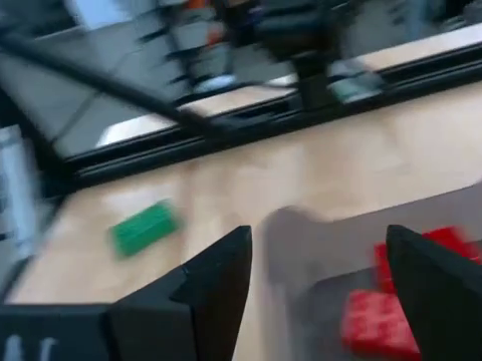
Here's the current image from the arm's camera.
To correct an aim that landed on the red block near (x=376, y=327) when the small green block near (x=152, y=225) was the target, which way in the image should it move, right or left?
Left.
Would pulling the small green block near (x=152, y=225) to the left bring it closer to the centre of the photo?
No.
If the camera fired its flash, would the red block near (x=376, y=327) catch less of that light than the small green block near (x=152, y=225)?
No.
